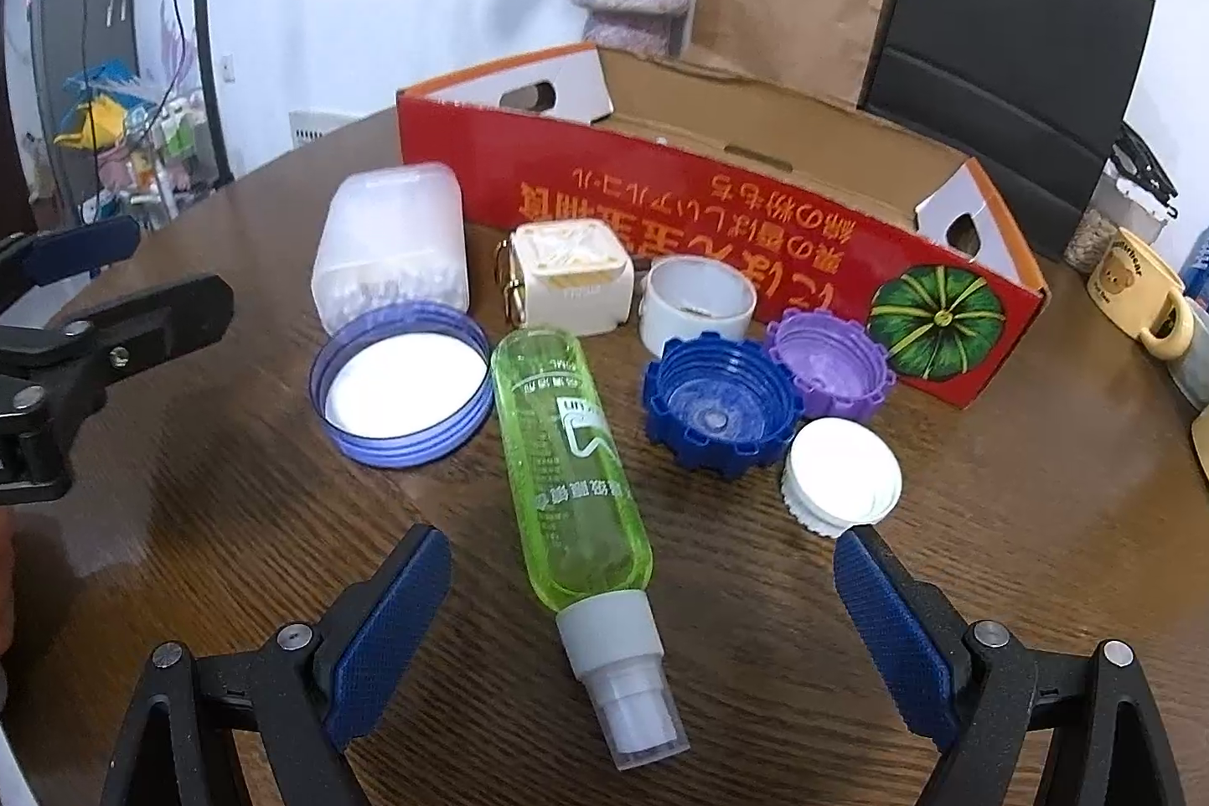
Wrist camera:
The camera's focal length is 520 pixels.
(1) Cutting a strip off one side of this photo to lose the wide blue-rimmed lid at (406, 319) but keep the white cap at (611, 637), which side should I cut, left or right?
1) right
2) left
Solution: 2
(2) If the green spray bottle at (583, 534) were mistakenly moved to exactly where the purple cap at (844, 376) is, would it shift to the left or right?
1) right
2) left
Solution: 1
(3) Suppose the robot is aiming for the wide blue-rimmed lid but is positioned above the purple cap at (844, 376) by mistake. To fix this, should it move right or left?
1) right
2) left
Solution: 2
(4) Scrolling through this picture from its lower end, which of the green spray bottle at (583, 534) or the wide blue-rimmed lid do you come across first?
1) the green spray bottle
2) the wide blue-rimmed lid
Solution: 1
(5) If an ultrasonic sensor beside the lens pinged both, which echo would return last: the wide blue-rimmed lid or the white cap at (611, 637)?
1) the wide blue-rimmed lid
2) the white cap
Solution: 1
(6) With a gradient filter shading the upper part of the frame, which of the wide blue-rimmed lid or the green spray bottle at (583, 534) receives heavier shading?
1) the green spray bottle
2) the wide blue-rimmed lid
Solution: 2
